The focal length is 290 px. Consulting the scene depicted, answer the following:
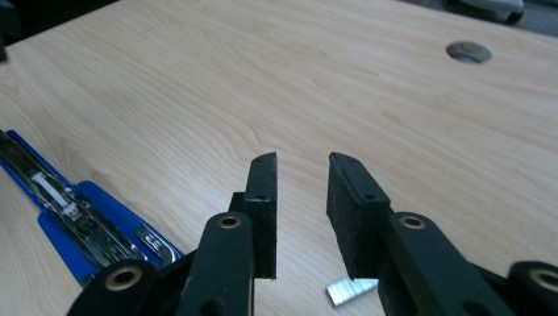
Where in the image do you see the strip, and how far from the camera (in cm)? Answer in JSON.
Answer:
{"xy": [353, 290], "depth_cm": 17.7}

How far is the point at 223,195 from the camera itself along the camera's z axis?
239 mm

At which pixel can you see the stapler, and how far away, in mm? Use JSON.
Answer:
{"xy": [79, 211], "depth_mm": 205}

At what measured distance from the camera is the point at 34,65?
399mm

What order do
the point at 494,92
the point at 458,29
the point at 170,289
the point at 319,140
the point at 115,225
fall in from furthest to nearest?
the point at 458,29 → the point at 494,92 → the point at 319,140 → the point at 115,225 → the point at 170,289

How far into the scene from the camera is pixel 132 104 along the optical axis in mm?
326

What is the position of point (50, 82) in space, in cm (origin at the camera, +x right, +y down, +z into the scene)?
(-29.6, -9.8, 36.9)

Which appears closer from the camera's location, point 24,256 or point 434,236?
point 434,236

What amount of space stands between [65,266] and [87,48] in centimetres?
34.2

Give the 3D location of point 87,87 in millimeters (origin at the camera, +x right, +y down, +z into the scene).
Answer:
(-238, -88, 354)

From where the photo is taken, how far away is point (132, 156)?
27.5 centimetres

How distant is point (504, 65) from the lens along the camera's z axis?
0.32 meters

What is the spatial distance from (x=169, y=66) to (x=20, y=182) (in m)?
0.21

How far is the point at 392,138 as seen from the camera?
10.35 inches

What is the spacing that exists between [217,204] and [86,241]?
9.3 centimetres

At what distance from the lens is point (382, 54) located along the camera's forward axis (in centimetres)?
34.9

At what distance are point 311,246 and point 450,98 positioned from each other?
0.706 feet

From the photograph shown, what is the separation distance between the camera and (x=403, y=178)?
23.5cm

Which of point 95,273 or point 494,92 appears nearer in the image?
point 95,273
